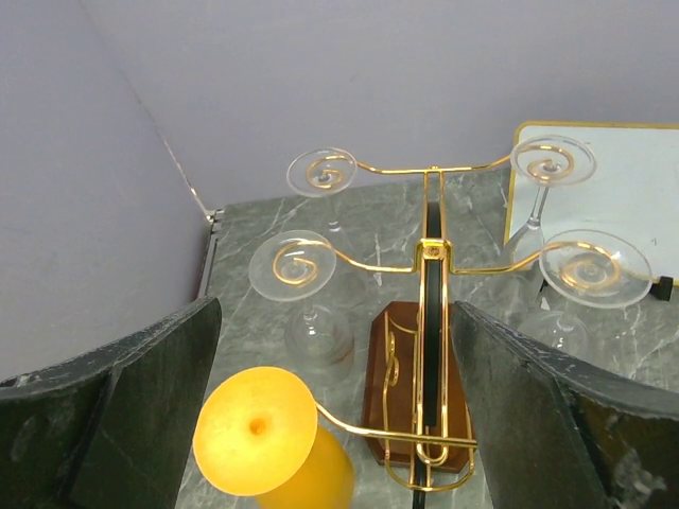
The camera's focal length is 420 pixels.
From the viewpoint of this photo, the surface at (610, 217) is 55.4 centimetres away.
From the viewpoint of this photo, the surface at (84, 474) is 7.2 centimetres away.
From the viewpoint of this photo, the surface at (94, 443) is 7.5 centimetres away.
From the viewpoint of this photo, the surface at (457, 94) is 63.3 centimetres away.
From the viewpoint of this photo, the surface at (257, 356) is 58.5 centimetres away.
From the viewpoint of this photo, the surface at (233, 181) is 75.0 centimetres away.
